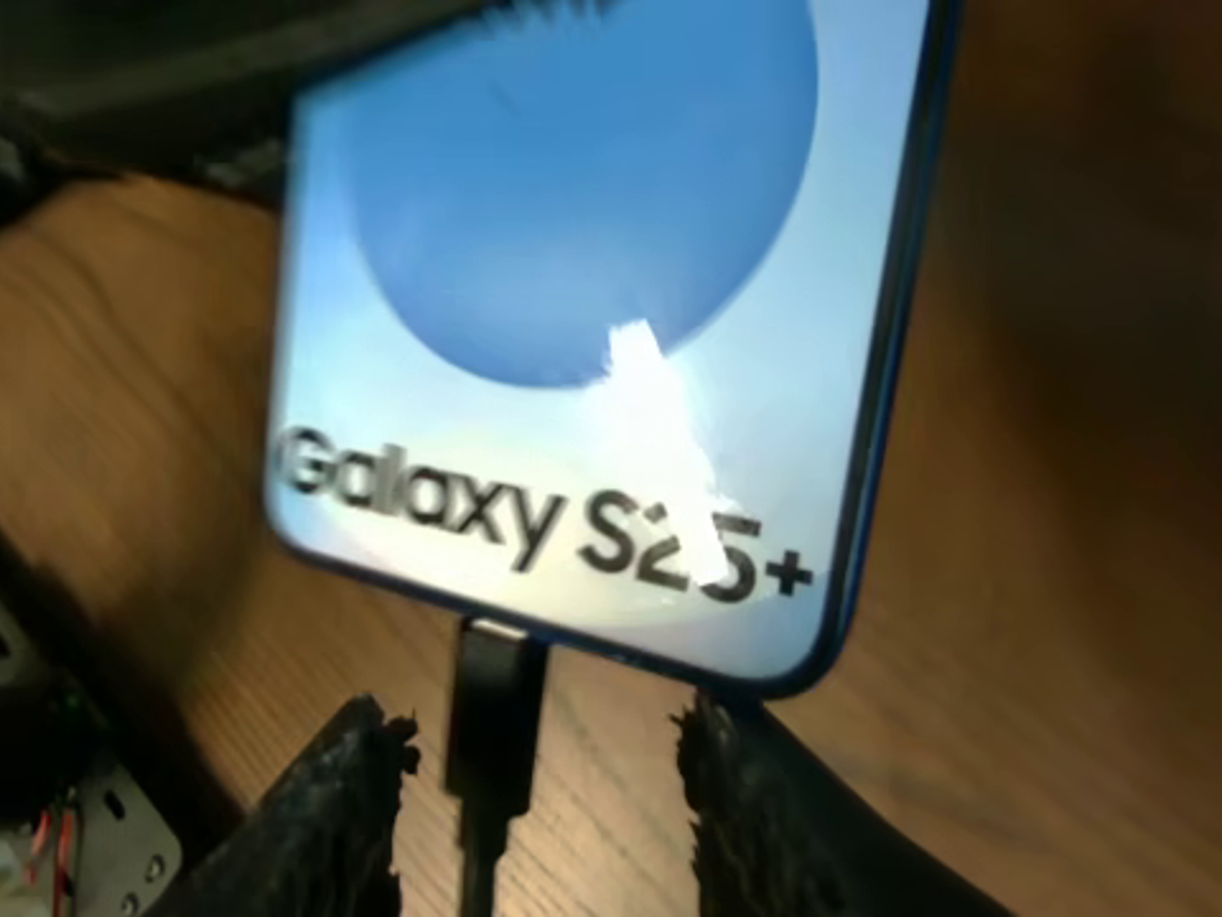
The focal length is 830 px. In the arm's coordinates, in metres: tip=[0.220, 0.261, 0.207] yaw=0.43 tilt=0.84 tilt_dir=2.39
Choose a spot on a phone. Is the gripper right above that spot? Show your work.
Phone: at (607, 192)
Going straight down, the gripper lands at: (519, 757)
Gap right in the image ≈ 0.021 m
Gap up in the image ≈ 0.054 m
Image right, in the arm's axes = (cos(yaw), sin(yaw)) = (cos(0.43), sin(0.43)) = (0.909, 0.417)
Image up, in the arm's axes = (-sin(yaw), cos(yaw)) = (-0.417, 0.909)
Move = gap right · image right + gap up · image up = 0.021 · (0.909, 0.417) + 0.054 · (-0.417, 0.909) = (-0.003, 0.058) m
New position = tip + move = (0.220, 0.261) + (-0.003, 0.058) = (0.217, 0.319) m
Distance to move = √((-0.003)² + 0.058²) = 0.058 m
Lined up (within 0.02 m)? 0.058 ≥ 0.02, so no
